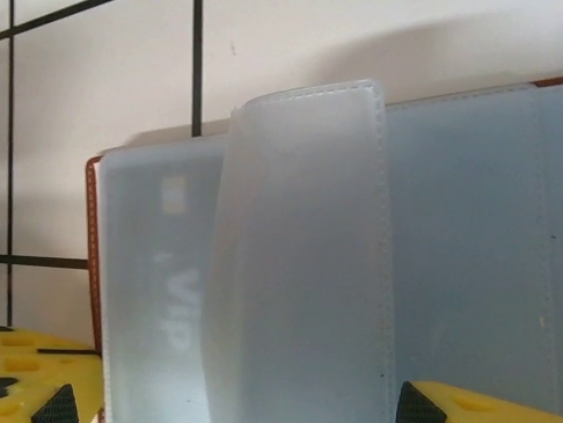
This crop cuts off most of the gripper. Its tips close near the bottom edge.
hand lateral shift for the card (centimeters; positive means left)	2
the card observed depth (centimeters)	14
